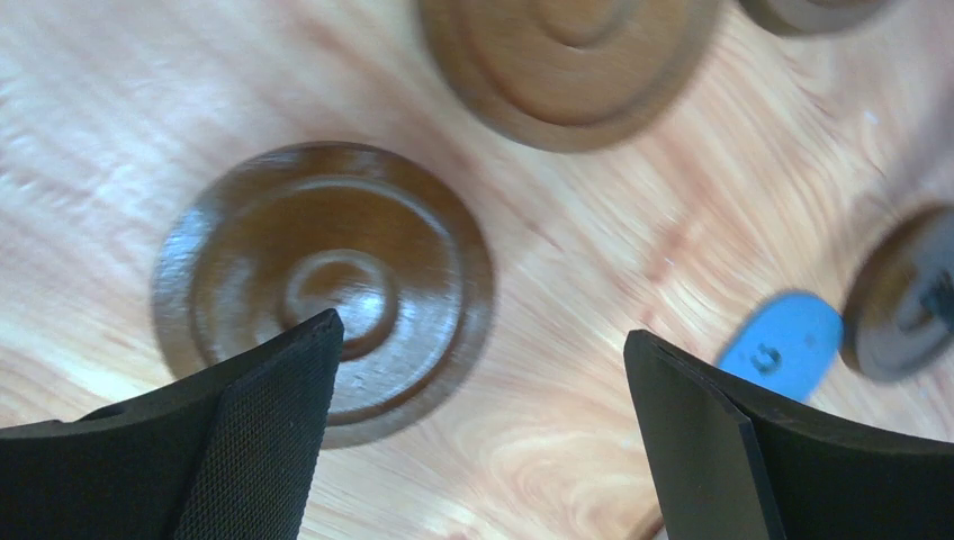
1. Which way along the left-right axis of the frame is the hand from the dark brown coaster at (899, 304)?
left
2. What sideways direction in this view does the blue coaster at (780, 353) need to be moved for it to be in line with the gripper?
left
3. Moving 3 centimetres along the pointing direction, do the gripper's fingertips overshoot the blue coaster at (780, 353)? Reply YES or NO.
NO
